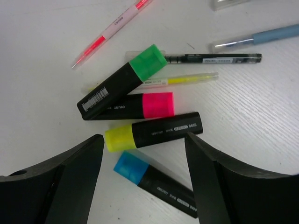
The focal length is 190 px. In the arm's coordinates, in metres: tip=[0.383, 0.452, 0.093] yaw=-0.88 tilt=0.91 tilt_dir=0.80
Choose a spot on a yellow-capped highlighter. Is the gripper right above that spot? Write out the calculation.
Yellow-capped highlighter: at (153, 133)
Where the gripper would land: (151, 132)
Error right in the picture ≈ 0.003 m
Error up in the picture ≈ -0.001 m
Picture right, in the arm's axes = (cos(yaw), sin(yaw)) = (cos(-0.88), sin(-0.88)) = (0.637, -0.771)
Picture up, in the arm's axes = (-sin(yaw), cos(yaw)) = (0.771, 0.637)
Move = error right × picture right + error up × picture up = 0.003 × (0.637, -0.771) + (-0.001) × (0.771, 0.637) = (0.001, -0.003) m
Goal = tip + move = (0.383, 0.452) + (0.001, -0.003) = (0.384, 0.449) m
Length of the move = √(0.001² + (-0.003)²) = 0.003 m
Lined up (within 0.02 m)? 0.003 < 0.02, so yes
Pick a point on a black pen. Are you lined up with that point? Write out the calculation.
Black pen: at (210, 58)
Where the gripper would land: (151, 132)
Error right in the picture ≈ 0.062 m
Error up in the picture ≈ 0.076 m
Picture right, in the arm's axes = (cos(yaw), sin(yaw)) = (cos(-0.88), sin(-0.88)) = (0.637, -0.771)
Picture up, in the arm's axes = (-sin(yaw), cos(yaw)) = (0.771, 0.637)
Move = error right × picture right + error up × picture up = 0.062 × (0.637, -0.771) + 0.076 × (0.771, 0.637) = (0.098, 0.001) m
Goal = tip + move = (0.383, 0.452) + (0.098, 0.001) = (0.481, 0.453) m
Length of the move = √(0.098² + 0.001²) = 0.098 m
Lined up (within 0.02 m)? 0.098 ≥ 0.02, so no
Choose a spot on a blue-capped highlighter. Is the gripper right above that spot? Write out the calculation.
Blue-capped highlighter: at (153, 182)
Where the gripper would land: (151, 132)
Error right in the picture ≈ 0.001 m
Error up in the picture ≈ -0.053 m
Picture right, in the arm's axes = (cos(yaw), sin(yaw)) = (cos(-0.88), sin(-0.88)) = (0.637, -0.771)
Picture up, in the arm's axes = (-sin(yaw), cos(yaw)) = (0.771, 0.637)
Move = error right × picture right + error up × picture up = 0.001 × (0.637, -0.771) + (-0.053) × (0.771, 0.637) = (-0.040, -0.035) m
Goal = tip + move = (0.383, 0.452) + (-0.040, -0.035) = (0.343, 0.417) m
Length of the move = √((-0.040)² + (-0.035)²) = 0.053 m
Lined up (within 0.02 m)? 0.053 ≥ 0.02, so no
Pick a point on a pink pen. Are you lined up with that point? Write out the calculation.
Pink pen: at (112, 26)
Where the gripper would land: (151, 132)
Error right in the picture ≈ -0.045 m
Error up in the picture ≈ 0.120 m
Picture right, in the arm's axes = (cos(yaw), sin(yaw)) = (cos(-0.88), sin(-0.88)) = (0.637, -0.771)
Picture up, in the arm's axes = (-sin(yaw), cos(yaw)) = (0.771, 0.637)
Move = error right × picture right + error up × picture up = -0.045 × (0.637, -0.771) + 0.120 × (0.771, 0.637) = (0.064, 0.111) m
Goal = tip + move = (0.383, 0.452) + (0.064, 0.111) = (0.447, 0.563) m
Length of the move = √(0.064² + 0.111²) = 0.128 m
Lined up (within 0.02 m)? 0.128 ≥ 0.02, so no
